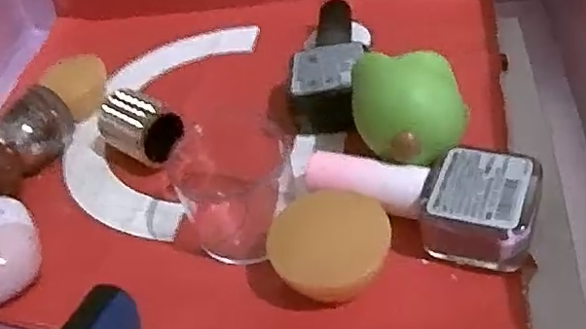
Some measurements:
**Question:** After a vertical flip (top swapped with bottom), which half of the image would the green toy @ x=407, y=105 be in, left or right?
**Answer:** right

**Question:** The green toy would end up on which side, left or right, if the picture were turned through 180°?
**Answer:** left

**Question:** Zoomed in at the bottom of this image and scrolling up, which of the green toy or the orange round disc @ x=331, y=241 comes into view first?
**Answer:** the orange round disc

